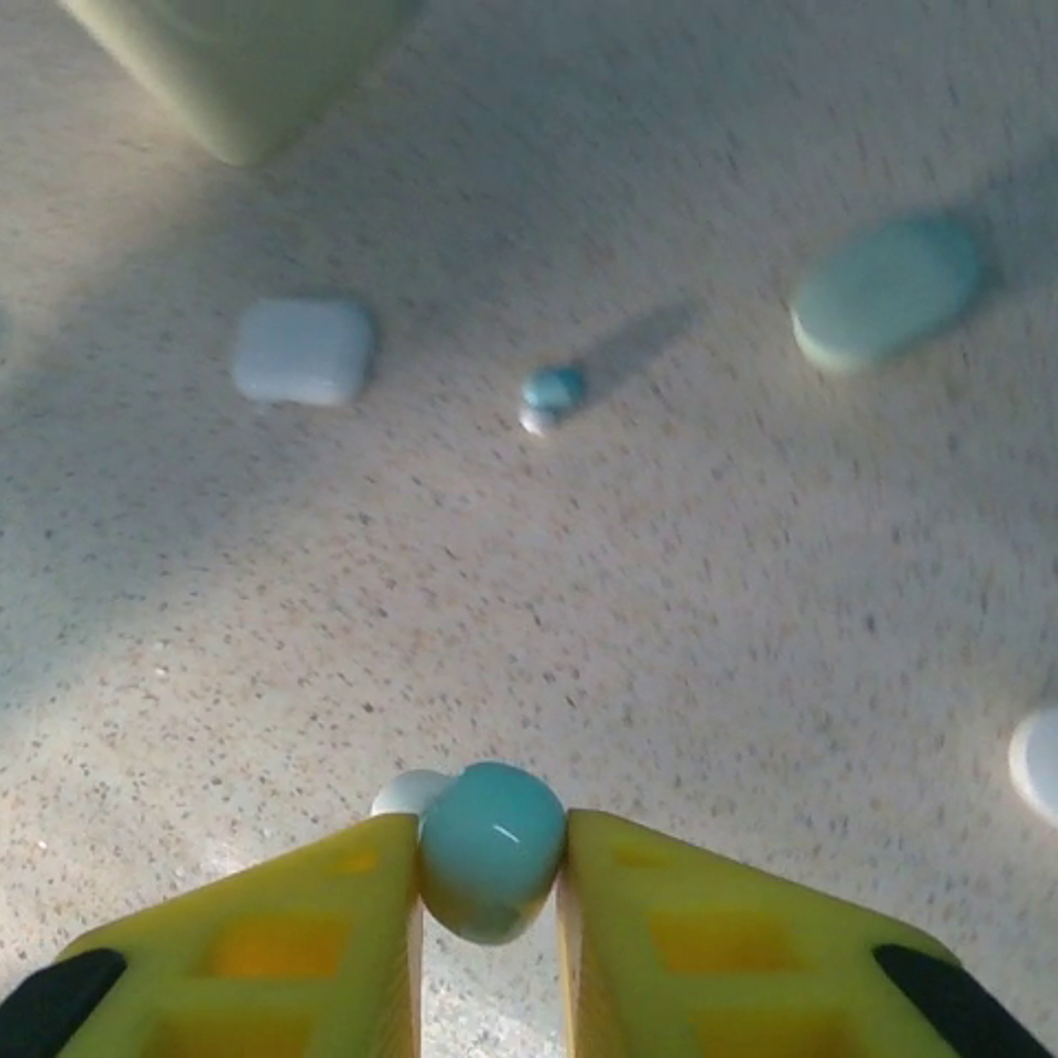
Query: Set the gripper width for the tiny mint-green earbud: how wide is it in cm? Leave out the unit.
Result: 1.4
